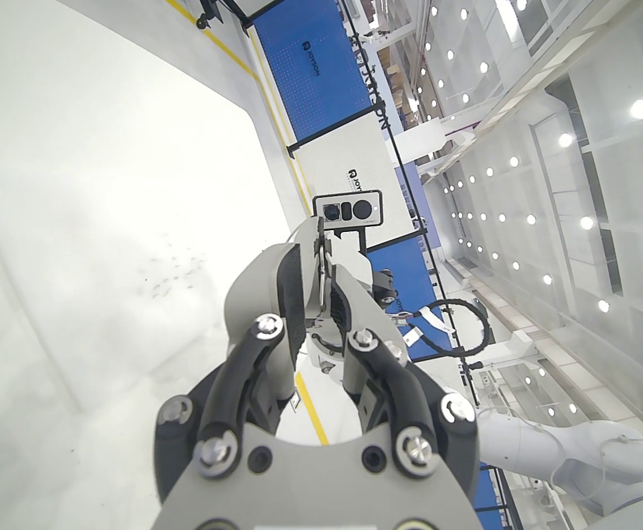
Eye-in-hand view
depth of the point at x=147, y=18 about 57.1 in
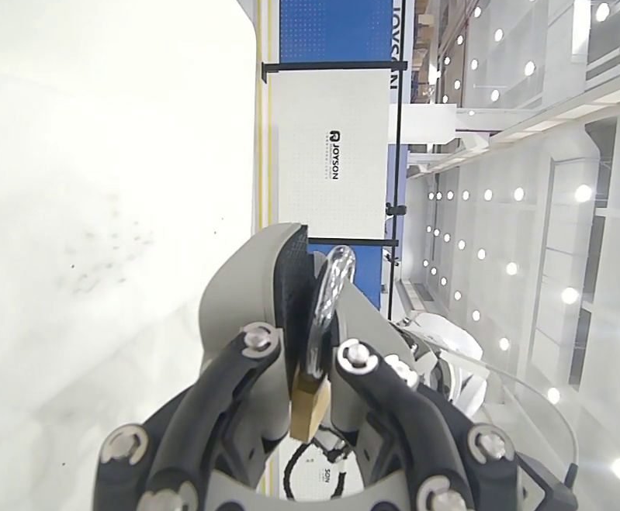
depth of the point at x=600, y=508 about 198.2 in
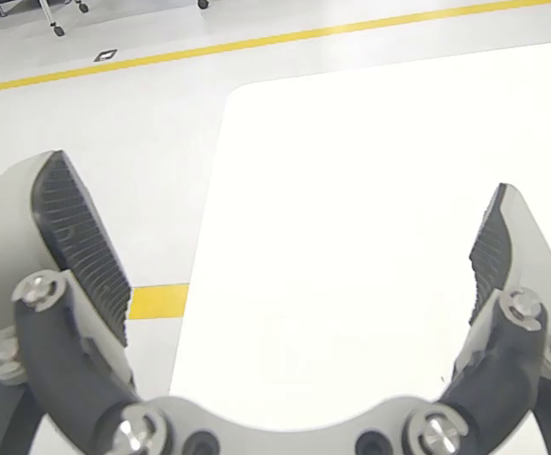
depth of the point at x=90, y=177 about 67.4 in
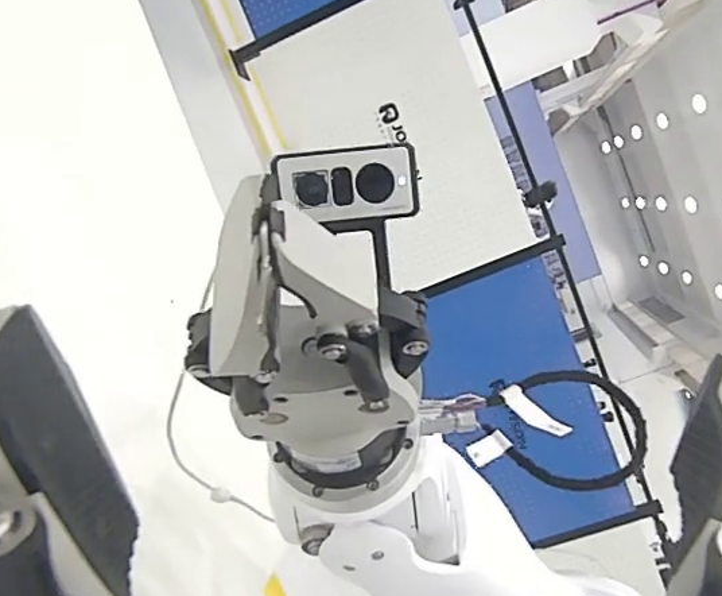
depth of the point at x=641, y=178 about 289.5 in
